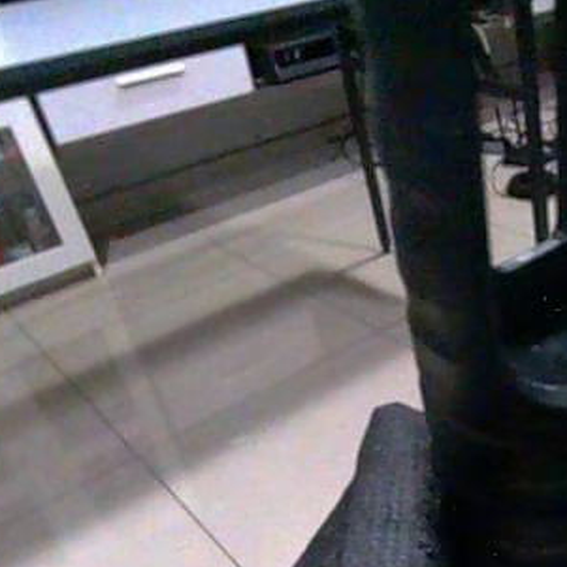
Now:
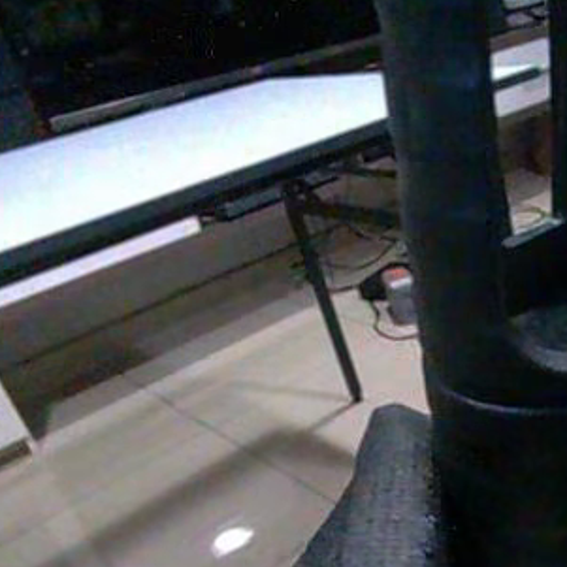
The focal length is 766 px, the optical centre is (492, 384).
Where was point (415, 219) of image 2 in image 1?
on the gripper
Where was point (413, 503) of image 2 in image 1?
on the gripper
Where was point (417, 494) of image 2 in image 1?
on the gripper
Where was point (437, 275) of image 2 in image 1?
on the gripper
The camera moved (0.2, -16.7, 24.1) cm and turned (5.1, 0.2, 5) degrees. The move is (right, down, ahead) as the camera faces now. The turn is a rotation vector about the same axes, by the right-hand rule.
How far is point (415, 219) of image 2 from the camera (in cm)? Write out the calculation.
In image 1: it moves with the camera, so can't triangulate
Depth ≈ 6.7 cm
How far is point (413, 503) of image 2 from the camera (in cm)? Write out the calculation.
In image 1: it moves with the camera, so can't triangulate
Depth ≈ 7.5 cm
